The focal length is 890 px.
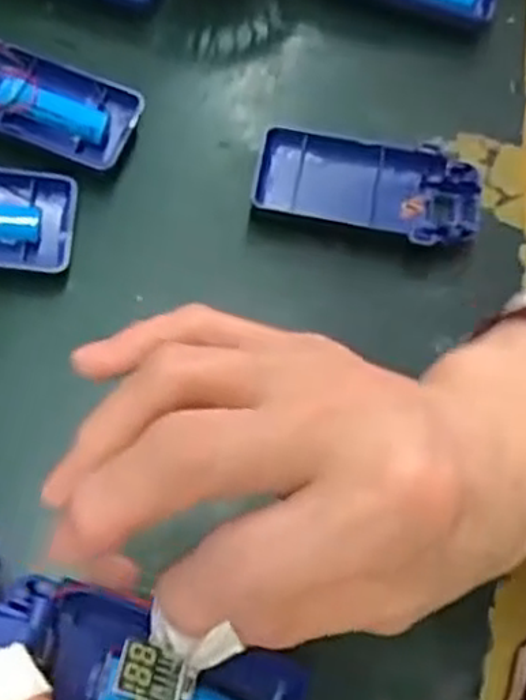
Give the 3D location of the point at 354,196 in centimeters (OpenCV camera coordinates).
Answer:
(3.9, -6.6, 38.3)

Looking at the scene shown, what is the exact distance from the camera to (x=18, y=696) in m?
0.21

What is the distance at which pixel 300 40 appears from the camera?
0.43 metres

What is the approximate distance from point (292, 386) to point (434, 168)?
0.683 feet

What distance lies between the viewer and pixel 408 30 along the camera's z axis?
0.43 metres

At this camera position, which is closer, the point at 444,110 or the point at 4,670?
the point at 4,670

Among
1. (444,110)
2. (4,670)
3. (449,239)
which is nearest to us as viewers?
(4,670)

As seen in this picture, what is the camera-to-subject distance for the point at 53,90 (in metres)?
0.38

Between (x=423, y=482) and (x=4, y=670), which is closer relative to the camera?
(x=423, y=482)

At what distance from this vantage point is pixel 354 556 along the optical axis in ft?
0.63

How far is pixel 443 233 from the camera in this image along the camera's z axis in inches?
14.59

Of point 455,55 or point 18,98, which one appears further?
point 455,55

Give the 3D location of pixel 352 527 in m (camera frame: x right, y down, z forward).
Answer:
(0.019, 0.037, 0.188)

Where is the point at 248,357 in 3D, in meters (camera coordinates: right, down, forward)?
(-0.004, 0.002, 0.212)

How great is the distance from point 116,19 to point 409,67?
14.3 cm

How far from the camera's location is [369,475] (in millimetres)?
187

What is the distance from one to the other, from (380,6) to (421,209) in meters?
0.11

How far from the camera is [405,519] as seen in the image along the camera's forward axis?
0.19 metres

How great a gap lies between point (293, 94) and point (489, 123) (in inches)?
3.71

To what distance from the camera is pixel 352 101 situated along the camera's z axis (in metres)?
0.42

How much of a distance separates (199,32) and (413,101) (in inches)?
4.39

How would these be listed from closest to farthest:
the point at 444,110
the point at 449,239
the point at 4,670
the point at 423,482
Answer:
the point at 423,482, the point at 4,670, the point at 449,239, the point at 444,110

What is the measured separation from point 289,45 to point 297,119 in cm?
5.0
